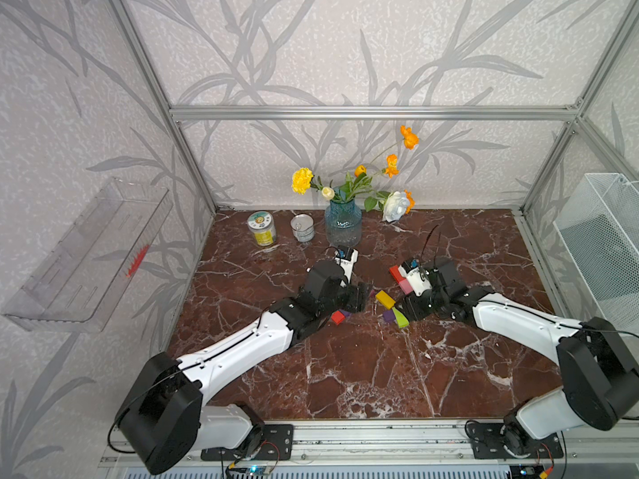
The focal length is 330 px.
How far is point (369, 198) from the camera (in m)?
0.924
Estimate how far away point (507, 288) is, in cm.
102.0
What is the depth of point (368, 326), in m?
0.939
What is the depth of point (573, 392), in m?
0.467
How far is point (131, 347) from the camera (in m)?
0.831
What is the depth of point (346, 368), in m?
0.863
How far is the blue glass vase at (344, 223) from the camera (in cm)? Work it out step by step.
Edges: (325, 223), (362, 223)
Physical size ≈ 11.7 cm
Size in pixels = 362 − 325 = 37 px
Depth = focal length × physical size / size in pixels = 330 × 11.7 / 37 = 104.4 cm
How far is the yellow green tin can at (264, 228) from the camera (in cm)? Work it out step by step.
Edges: (256, 211), (271, 245)
Physical size ≈ 12.5 cm
Size in pixels = √((271 − 256)² + (245 − 211)²) = 37 px
Depth = focal length × physical size / size in pixels = 330 × 12.5 / 37 = 111.5 cm
